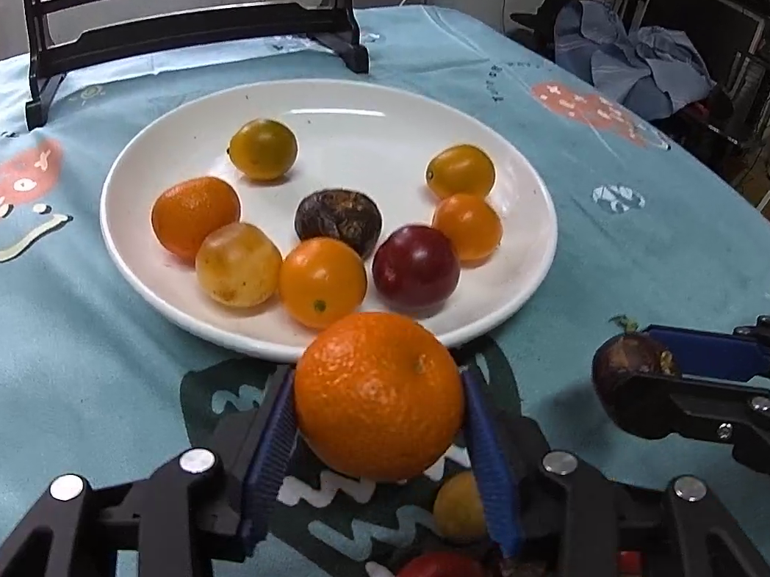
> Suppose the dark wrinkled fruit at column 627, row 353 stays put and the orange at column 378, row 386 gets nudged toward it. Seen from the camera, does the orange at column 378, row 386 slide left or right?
Right.
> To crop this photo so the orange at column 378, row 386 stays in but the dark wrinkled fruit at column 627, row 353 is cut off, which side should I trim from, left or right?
Right.
